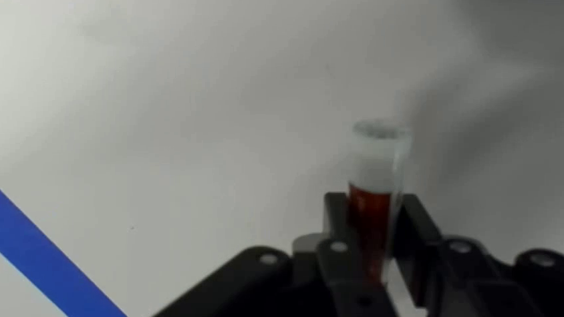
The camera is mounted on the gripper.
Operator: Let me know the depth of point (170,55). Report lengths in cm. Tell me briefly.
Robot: Approximately 22.4 centimetres.
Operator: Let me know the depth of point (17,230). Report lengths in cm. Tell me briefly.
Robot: Approximately 23.9 centimetres.
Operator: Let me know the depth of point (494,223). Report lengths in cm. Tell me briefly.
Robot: Approximately 26.4 centimetres.
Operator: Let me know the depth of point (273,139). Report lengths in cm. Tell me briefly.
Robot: Approximately 23.9 centimetres.
